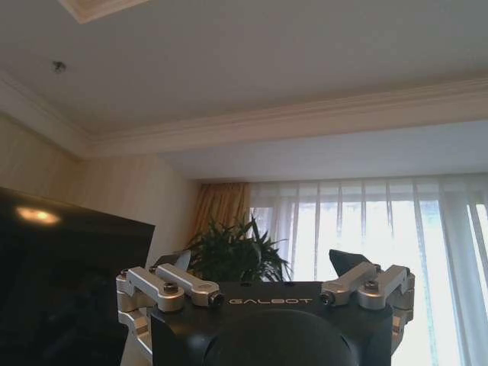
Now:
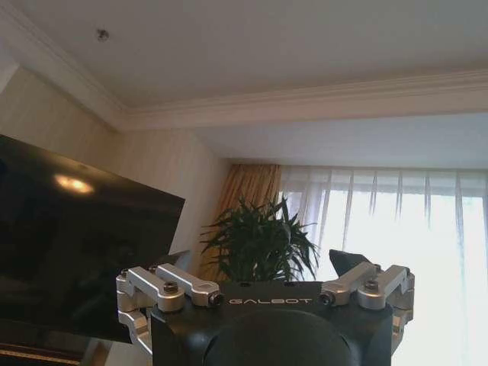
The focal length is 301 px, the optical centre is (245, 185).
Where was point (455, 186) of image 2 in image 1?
[412, 191]
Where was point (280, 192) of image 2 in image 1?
[251, 209]
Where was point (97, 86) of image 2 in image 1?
[57, 115]
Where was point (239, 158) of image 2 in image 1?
[207, 178]
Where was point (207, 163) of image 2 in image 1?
[176, 186]
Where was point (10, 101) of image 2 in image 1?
out of view
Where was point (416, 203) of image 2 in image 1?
[379, 210]
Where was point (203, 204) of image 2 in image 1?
[175, 227]
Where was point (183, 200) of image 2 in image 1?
[153, 226]
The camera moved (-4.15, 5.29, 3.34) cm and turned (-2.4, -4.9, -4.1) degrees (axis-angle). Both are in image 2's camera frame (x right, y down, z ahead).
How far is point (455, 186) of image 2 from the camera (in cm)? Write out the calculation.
In image 1: (412, 191)
Lens distortion: small
Corrected for the turn = (412, 191) rotated by (2.4, 4.9, 4.1) degrees = (447, 192)
Shift in x = 447 - 455 = -8 px, too small to triangulate
Depth ≈ 220.9 cm
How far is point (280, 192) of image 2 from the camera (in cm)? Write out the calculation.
In image 1: (251, 209)
Lens distortion: small
Corrected for the turn = (251, 209) rotated by (2.4, 4.9, 4.1) degrees = (276, 198)
Shift in y = 198 - 192 = 6 px, too small to triangulate
Depth ≈ 276.9 cm
